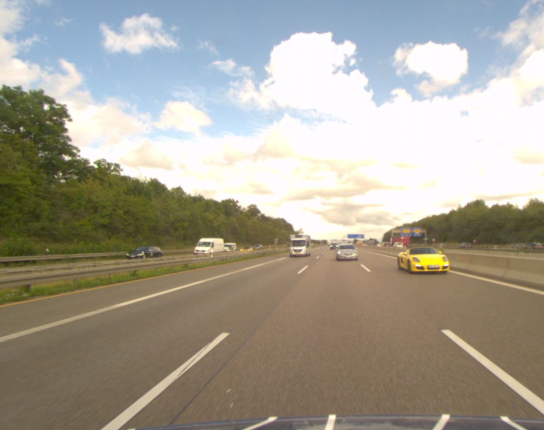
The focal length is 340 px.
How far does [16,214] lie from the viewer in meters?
32.9

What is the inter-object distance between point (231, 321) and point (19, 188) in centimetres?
3349

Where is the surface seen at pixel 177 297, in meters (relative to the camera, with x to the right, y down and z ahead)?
(-2.93, 2.73, 11.43)

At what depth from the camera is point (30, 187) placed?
3474 centimetres

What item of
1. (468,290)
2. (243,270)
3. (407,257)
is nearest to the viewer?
(468,290)

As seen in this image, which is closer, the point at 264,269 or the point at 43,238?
the point at 264,269

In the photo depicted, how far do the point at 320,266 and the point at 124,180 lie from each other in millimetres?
50957

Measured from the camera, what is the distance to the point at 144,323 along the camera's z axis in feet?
25.8

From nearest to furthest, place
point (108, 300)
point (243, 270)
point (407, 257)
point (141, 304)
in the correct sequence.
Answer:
point (141, 304)
point (108, 300)
point (407, 257)
point (243, 270)

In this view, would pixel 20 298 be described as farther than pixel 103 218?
No

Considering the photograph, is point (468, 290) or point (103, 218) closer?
point (468, 290)

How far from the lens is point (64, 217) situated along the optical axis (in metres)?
38.3

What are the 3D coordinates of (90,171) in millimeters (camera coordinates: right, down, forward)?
(-22948, -5358, 50108)

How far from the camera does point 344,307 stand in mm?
8201

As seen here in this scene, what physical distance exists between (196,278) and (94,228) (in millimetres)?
27872

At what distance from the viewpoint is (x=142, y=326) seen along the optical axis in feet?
25.0

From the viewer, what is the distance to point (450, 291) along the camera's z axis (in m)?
9.60

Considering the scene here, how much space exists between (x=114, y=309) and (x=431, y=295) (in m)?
8.91

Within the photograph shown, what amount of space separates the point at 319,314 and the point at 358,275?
840cm

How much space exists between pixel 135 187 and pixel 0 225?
26.7 metres

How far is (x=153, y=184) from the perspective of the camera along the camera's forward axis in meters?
70.6

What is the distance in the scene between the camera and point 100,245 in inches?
1574

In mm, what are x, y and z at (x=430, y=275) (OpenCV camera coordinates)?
(7296, 2750, 14106)
